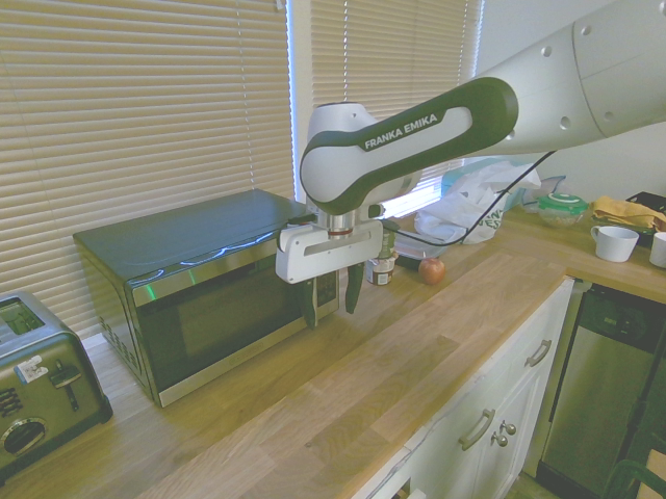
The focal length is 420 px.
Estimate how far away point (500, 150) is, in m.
0.397
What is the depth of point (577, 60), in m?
0.350
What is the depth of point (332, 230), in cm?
63.2
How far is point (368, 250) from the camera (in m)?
0.703
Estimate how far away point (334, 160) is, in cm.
46.3
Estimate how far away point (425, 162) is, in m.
0.413
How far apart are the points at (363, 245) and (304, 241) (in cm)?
12.6
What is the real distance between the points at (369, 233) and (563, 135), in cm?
36.0
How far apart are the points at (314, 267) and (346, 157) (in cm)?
22.5
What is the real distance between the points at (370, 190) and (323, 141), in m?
0.078
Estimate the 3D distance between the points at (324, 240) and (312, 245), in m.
0.021
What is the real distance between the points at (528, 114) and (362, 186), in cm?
17.3
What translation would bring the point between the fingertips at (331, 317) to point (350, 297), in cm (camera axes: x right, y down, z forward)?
3.3, -3.3, 1.4
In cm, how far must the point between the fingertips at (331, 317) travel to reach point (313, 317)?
5.3
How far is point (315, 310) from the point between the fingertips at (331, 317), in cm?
5.5
